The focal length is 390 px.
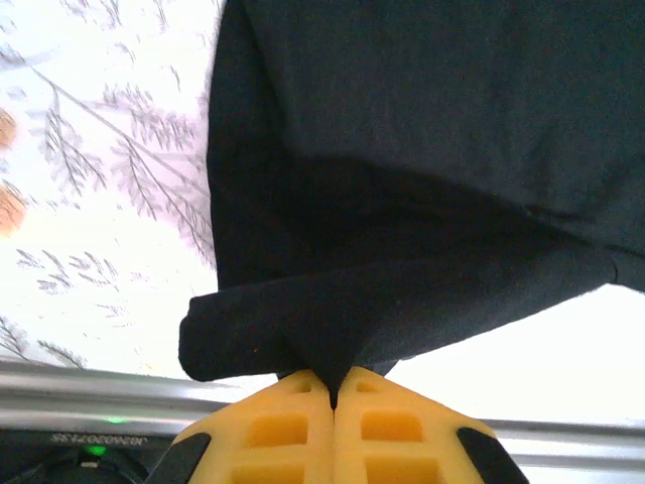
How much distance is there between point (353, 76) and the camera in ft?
0.684

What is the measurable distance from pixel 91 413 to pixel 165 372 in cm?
4.1

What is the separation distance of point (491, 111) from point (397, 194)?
0.074 m

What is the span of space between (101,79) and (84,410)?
16.6cm

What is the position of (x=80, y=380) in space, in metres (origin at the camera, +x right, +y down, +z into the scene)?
(-0.126, 0.071, 0.199)

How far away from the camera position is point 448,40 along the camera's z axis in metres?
0.217

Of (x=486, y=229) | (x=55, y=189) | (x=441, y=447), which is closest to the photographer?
(x=441, y=447)

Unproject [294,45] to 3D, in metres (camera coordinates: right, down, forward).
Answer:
(-0.016, -0.102, 0.202)

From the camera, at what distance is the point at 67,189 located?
18.9cm

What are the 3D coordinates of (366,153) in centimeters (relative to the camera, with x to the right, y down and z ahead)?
(2.2, -4.8, 21.3)

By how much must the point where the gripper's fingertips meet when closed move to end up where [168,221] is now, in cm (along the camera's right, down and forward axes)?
(-8.2, -4.5, 10.6)

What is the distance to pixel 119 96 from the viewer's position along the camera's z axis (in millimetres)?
189

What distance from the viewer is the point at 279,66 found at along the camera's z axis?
0.202 m

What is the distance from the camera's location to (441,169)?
22.3 centimetres

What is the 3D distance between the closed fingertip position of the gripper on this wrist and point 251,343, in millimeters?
44

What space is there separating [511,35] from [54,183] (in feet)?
0.842

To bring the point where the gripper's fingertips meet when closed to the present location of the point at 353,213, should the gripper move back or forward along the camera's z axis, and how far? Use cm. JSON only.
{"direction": "forward", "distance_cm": 12.2}

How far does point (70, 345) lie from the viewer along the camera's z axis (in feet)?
0.644

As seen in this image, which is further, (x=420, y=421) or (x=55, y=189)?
(x=55, y=189)

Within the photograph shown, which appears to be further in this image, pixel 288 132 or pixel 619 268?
pixel 619 268

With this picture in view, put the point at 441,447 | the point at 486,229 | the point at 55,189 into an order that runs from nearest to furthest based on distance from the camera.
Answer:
1. the point at 441,447
2. the point at 55,189
3. the point at 486,229

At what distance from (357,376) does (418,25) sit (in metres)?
0.201

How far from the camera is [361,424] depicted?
6.8 cm

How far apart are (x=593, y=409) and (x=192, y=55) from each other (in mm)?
325

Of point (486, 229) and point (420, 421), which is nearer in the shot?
point (420, 421)

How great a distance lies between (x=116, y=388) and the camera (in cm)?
20.3

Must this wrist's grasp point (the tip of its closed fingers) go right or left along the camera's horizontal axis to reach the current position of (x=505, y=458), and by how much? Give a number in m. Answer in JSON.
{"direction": "right", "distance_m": 0.024}
